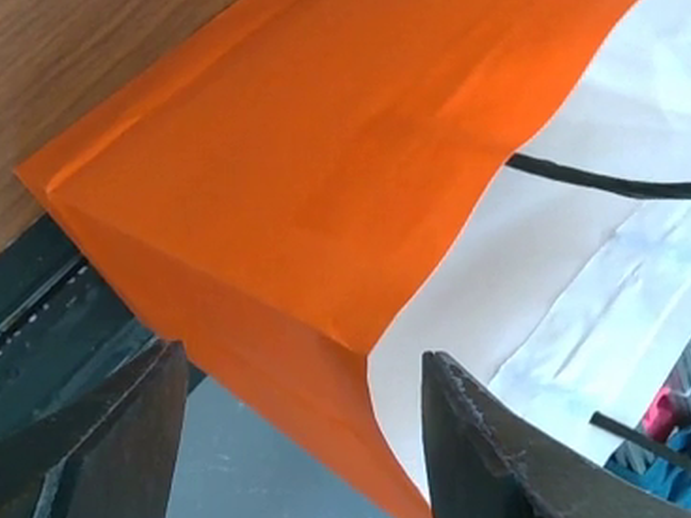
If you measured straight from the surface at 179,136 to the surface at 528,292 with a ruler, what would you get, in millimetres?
about 160 millimetres

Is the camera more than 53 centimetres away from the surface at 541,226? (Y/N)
N

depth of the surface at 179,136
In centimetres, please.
about 29.9 centimetres

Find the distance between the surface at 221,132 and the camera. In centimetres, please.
about 28.2 centimetres

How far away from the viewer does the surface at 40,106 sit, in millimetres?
about 357 millimetres

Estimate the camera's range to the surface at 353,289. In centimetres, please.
about 18.0 centimetres

